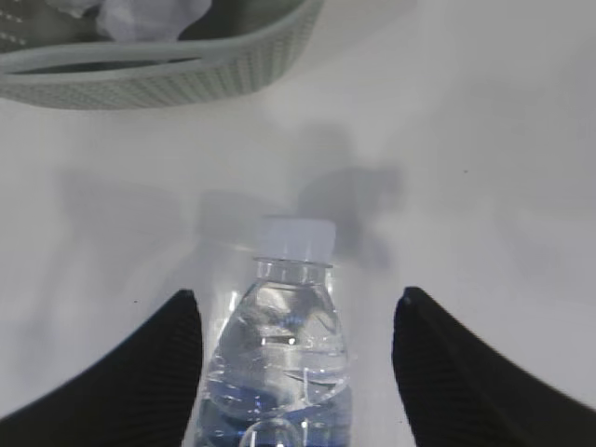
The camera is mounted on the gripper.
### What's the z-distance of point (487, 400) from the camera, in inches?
3 in

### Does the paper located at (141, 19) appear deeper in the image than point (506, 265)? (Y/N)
N

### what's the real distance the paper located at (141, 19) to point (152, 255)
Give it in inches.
4 in

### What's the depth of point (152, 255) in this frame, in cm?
22 cm

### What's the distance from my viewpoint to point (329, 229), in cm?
18 cm

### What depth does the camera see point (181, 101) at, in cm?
20 cm

